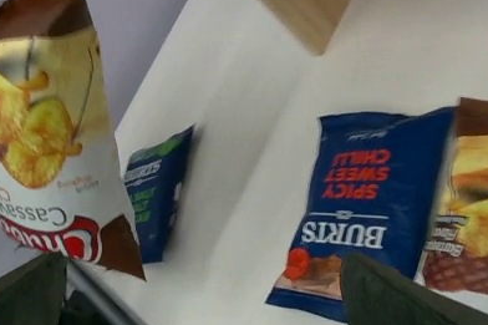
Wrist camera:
the blue bag @ <380, 160> side-to-side offset from the fingertips: right 152 millimetres
the blue bag @ <380, 160> forward separation from the gripper tips along the tool axis: 211 millimetres
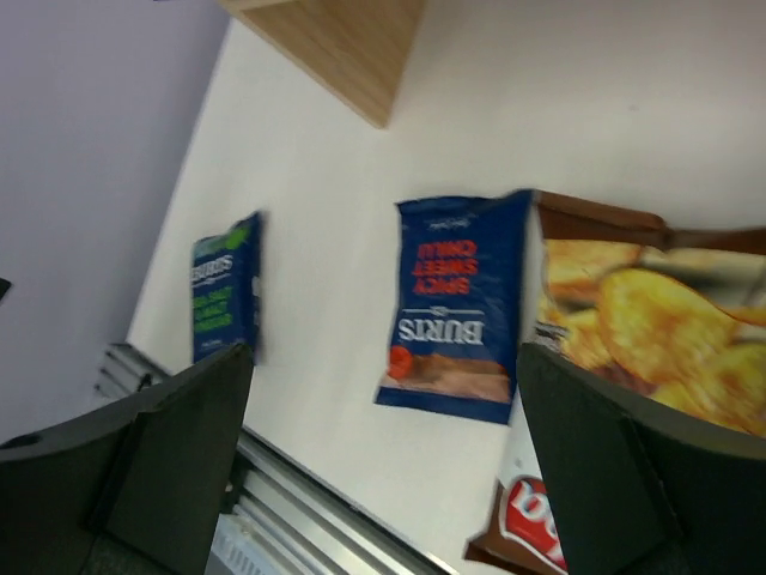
the bag @ <461, 260> side-to-side offset from the fingertips: right 67 millimetres
the bag @ <461, 260> forward separation from the gripper tips along the tool axis: 204 millimetres
